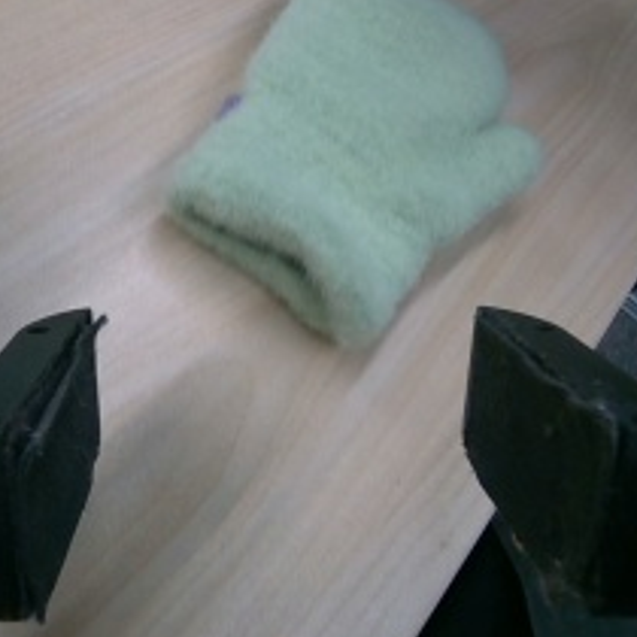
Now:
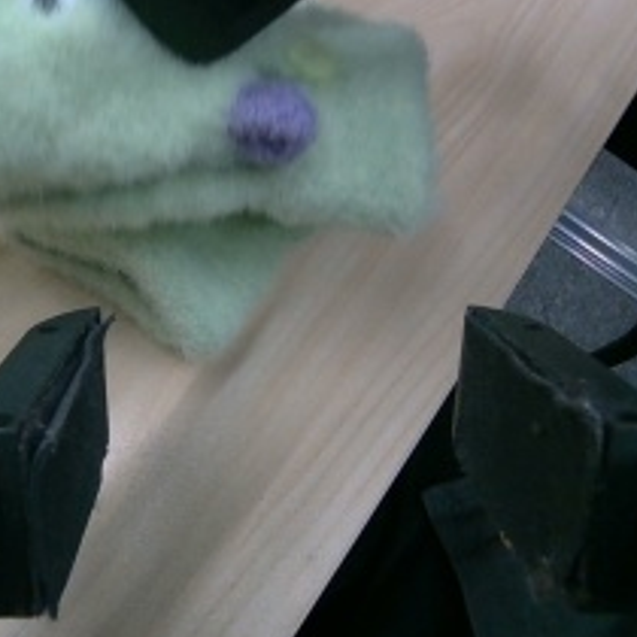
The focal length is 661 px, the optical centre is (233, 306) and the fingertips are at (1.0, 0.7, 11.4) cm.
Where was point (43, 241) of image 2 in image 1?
[214, 217]
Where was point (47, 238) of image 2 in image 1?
[218, 214]
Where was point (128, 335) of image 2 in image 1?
[277, 319]
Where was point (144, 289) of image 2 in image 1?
[314, 273]
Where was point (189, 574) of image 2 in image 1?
[335, 548]
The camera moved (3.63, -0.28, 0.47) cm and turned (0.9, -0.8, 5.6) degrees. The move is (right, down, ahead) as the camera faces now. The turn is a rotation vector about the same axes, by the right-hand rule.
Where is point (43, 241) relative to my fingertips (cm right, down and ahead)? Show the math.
In image 1: (214, 217)
Lens distortion: small
Without the rotation = (214, 217) rotated by (-0.9, 0.8, -5.6) degrees = (215, 229)
Parallax in x = 215 - 43 = 172 px
Pixels from centre = 215 - 233 = -18 px
Depth = (focal length × move right - pixels from centre × move ahead) / parallax = (661 × 3.63 - (-18) × 0.47) / 172 = (2399.43 - (-8.46)) / 172 = 2407.89 / 172 = 14.0 cm
Right of the camera = (x - centre x) × depth / focal length = (43 - 233) × 14.0 / 661 = -4.0 cm
Down from the camera = (y - centre y) × depth / focal length = (241 - 306) × 14.0 / 661 = -1.4 cm
From the fingertips = (right, down, depth) - fingertips = (-4.0, -1.4, 14.0) - (1.0, 0.7, 11.4) = (-5.0, -2.1, 2.6) cm
Would the fingertips close on that exact spot? no
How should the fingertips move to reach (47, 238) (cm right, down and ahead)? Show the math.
In image 1: (218, 214)
Lens distortion: small
Without the rotation = (218, 214) rotated by (-0.9, 0.8, -5.6) degrees = (219, 226)
Parallax in x = 219 - 47 = 172 px
Pixels from centre = 219 - 233 = -14 px
Depth = (focal length × move right - pixels from centre × move ahead) / parallax = (661 × 3.63 - (-14) × 0.47) / 172 = (2399.43 - (-6.58)) / 172 = 2406.01 / 172 = 14.0 cm
Right of the camera = (x - centre x) × depth / focal length = (47 - 233) × 14.0 / 661 = -3.9 cm
Down from the camera = (y - centre y) × depth / focal length = (238 - 306) × 14.0 / 661 = -1.4 cm
From the fingertips = (right, down, depth) - fingertips = (-3.9, -1.4, 14.0) - (1.0, 0.7, 11.4) = (-4.9, -2.1, 2.6) cm
Would the fingertips close on that exact spot? no
